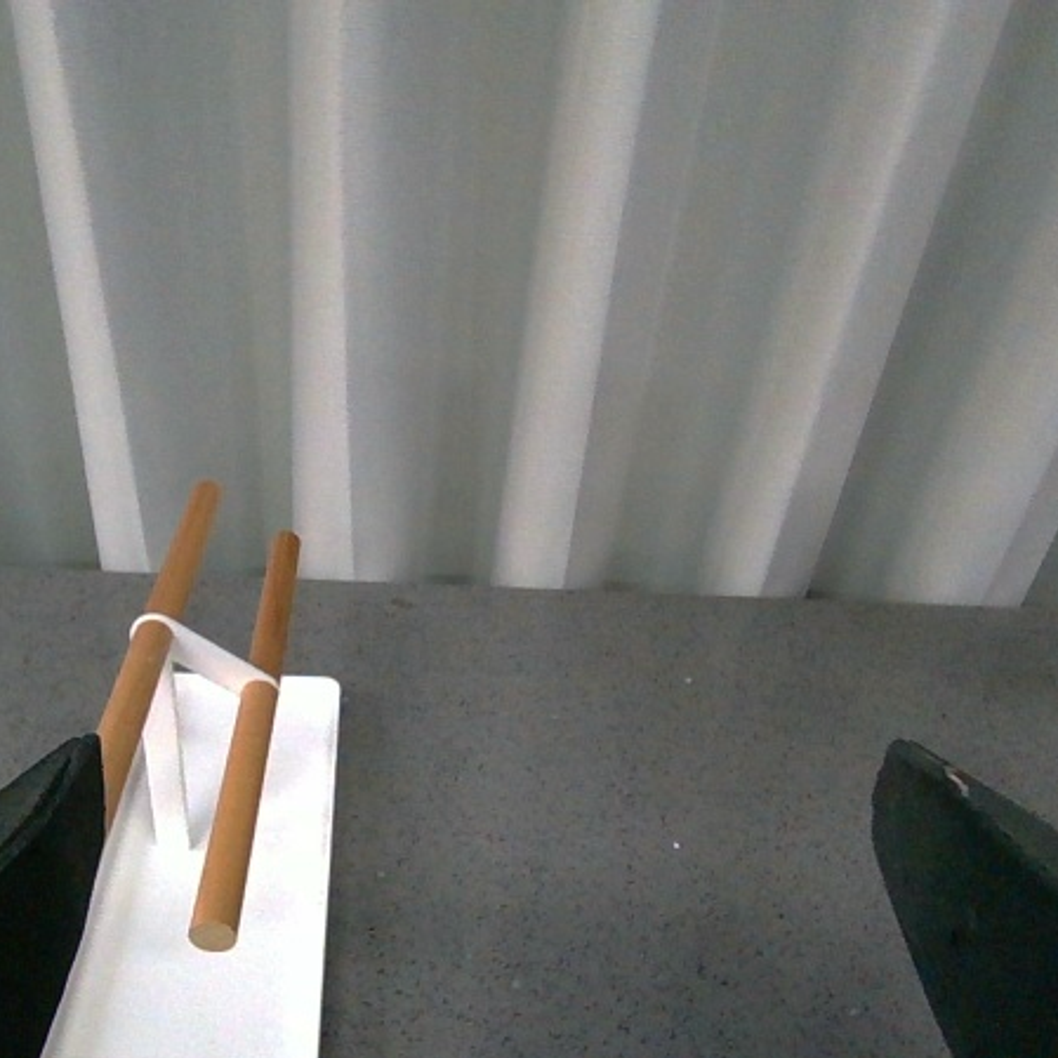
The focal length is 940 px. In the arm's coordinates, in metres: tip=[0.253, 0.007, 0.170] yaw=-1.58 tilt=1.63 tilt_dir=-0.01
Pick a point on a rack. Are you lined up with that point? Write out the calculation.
Rack: pixel (196, 993)
Spot straight below the gripper: below the image
Offset right in the image ~ -0.084 m
Offset up in the image ~ 0.191 m
Image right, in the arm's axes = (cos(yaw), sin(yaw)) = (cos(-1.58), sin(-1.58)) = (-0.009, -1.000)
Image up, in the arm's axes = (-sin(yaw), cos(yaw)) = (1.000, -0.009)
Move = offset right * image right + offset up * image up = -0.084 * (-0.009, -1.000) + 0.191 * (1.000, -0.009) = (0.192, 0.082) m
New position = tip + move = (0.253, 0.007) + (0.192, 0.082) = (0.445, 0.089) m
Length of the move = sqrt(0.192**2 + 0.082**2) = 0.209 m
Lined up (within 0.02 m)? 0.209 >= 0.02, so no
